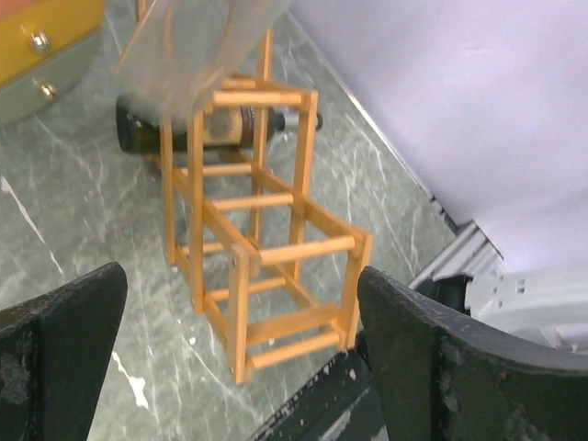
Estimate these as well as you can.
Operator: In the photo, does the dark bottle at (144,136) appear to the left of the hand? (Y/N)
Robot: Y.
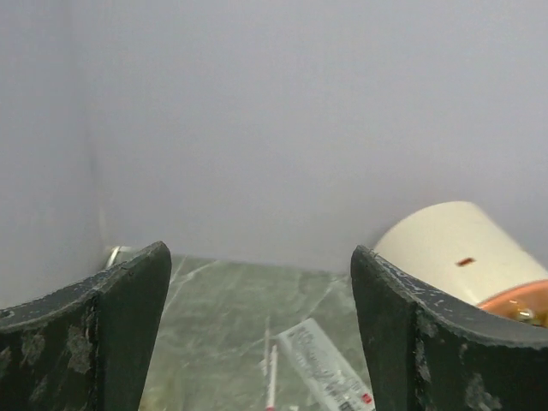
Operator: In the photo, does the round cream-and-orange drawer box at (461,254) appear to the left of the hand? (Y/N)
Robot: N.
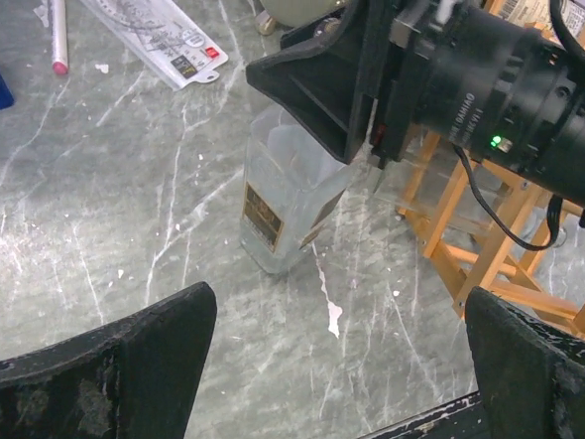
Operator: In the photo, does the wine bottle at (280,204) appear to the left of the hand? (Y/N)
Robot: Y.
